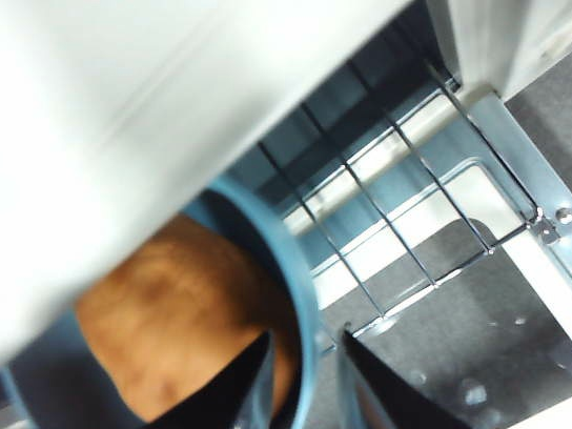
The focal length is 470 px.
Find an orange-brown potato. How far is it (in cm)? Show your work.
Pixel: (183, 305)
Opposite edges: (123, 400), (269, 278)
Span in pixels = sqrt((269 - 123)^2 + (400 - 278)^2) = 190 px
True span ≈ 6.0 cm
Depth = focal length * true span / span in pixels = 470 * 6.0 / 190 = 14.8 cm
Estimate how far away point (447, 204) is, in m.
0.24
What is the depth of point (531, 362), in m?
0.24
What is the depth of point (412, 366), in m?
0.27
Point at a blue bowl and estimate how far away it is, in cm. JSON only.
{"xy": [57, 370], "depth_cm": 18.8}
